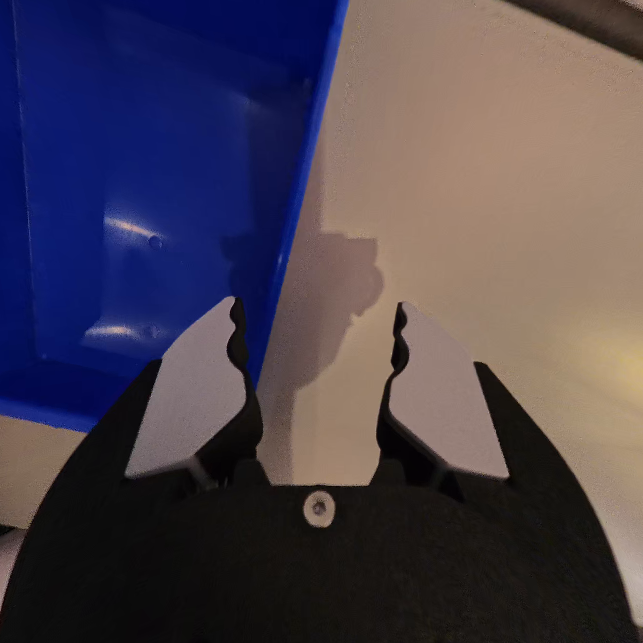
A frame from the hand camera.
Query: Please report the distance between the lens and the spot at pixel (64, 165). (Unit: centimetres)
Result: 19.0 cm
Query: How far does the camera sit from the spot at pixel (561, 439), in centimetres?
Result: 27.3 cm
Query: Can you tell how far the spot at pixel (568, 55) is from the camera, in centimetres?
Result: 17.2 cm
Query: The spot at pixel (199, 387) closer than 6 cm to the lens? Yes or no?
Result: No
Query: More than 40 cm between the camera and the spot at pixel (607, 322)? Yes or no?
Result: No
